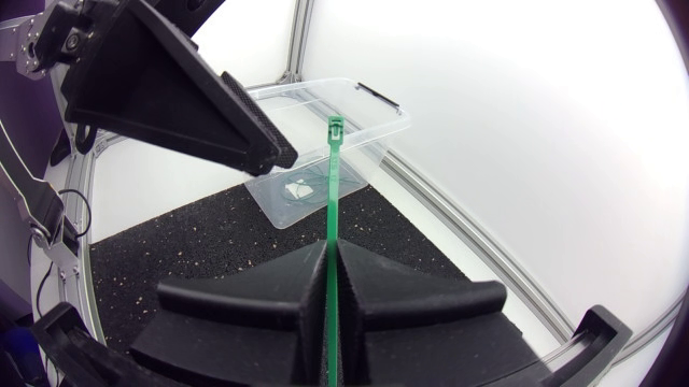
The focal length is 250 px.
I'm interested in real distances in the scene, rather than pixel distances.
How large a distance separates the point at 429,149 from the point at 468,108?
0.14 m

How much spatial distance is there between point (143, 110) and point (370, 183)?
506 mm

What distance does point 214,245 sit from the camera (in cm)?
35.2

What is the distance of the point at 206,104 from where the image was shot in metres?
0.08

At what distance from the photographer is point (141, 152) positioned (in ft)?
1.56

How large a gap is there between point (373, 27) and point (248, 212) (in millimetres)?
513

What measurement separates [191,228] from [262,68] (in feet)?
1.89

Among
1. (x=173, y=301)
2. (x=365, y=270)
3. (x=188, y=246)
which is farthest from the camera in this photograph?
(x=188, y=246)

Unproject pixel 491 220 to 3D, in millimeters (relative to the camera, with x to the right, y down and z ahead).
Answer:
(342, 86, 451)

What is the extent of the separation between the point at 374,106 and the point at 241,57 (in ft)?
1.53

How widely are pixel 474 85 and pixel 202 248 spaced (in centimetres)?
56.7

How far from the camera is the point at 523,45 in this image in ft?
0.92

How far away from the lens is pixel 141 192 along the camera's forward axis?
394 mm

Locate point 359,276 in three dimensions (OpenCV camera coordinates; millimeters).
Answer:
(6, 24, 58)

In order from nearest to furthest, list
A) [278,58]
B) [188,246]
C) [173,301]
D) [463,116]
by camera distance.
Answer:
[173,301]
[188,246]
[463,116]
[278,58]

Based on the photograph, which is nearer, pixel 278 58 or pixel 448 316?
pixel 448 316

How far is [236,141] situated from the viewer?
0.09 meters

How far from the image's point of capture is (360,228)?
0.44m

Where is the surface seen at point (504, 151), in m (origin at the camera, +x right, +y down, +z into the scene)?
(0.327, -0.059, 0.388)

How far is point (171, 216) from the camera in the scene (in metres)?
0.37

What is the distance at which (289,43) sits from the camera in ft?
2.35

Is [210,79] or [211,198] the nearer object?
[210,79]

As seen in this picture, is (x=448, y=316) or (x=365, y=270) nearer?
(x=448, y=316)
